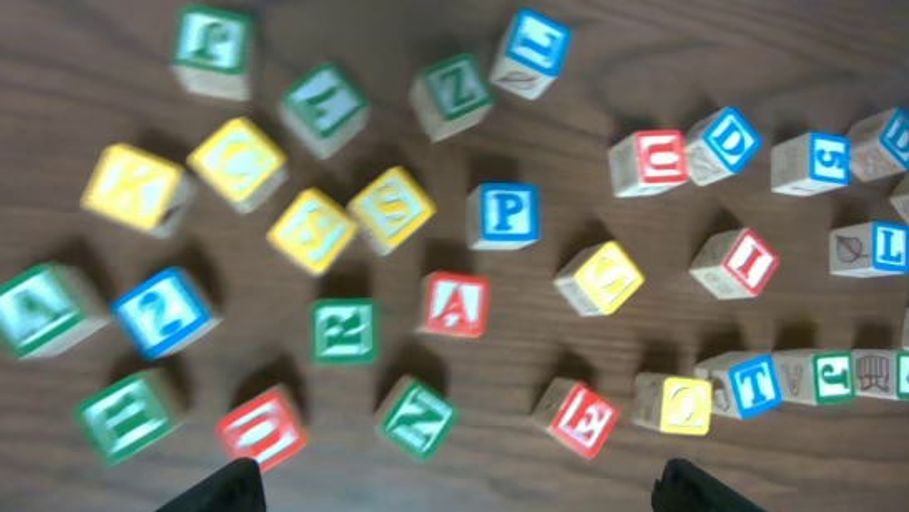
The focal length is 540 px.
Would the wooden block seen at (240, 160) be right of centre in a horizontally flipped copy of this image?
A: yes B: no
Answer: A
A puck slides from the wooden block seen at (240, 160) horizontally toward the left border of the image. Will it go over the image's central vertical line?
A: no B: yes
Answer: A
